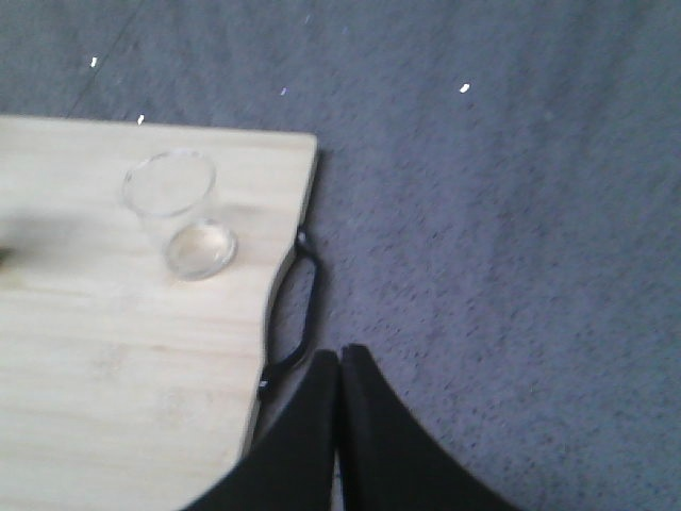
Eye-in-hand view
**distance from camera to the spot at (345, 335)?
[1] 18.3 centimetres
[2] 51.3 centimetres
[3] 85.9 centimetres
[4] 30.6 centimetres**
4

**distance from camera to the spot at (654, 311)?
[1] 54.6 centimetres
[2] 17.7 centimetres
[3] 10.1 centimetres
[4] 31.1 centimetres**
4

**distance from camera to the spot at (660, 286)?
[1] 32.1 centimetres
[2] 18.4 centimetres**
1

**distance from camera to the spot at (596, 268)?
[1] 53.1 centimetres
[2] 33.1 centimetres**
2

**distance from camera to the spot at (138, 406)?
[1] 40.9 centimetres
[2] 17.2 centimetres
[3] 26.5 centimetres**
3

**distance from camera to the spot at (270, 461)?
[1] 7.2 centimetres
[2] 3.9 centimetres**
1

